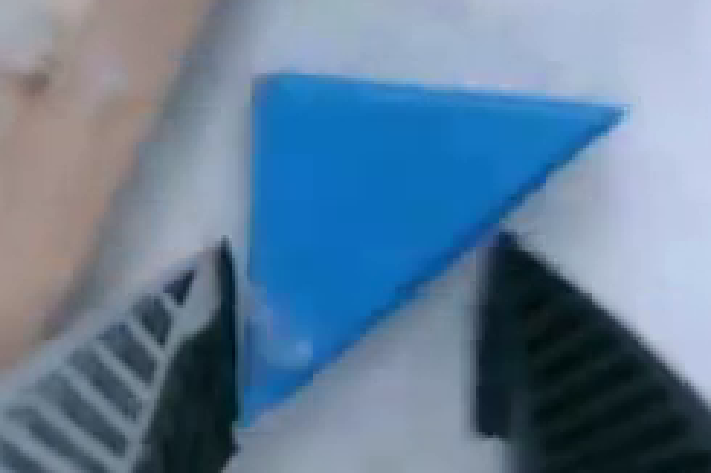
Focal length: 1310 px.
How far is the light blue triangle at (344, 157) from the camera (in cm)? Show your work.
Real size ≈ 2.3 cm
Opposite edges: (277, 72), (438, 274)
Apparent size = sqrt((438 - 277)^2 + (274 - 72)^2) = 258 px
Depth = focal length * real size / apparent size = 1310 * 2.3 / 258 = 11.7 cm
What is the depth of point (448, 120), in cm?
11.3
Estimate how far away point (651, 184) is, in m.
0.126
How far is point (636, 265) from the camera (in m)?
0.127
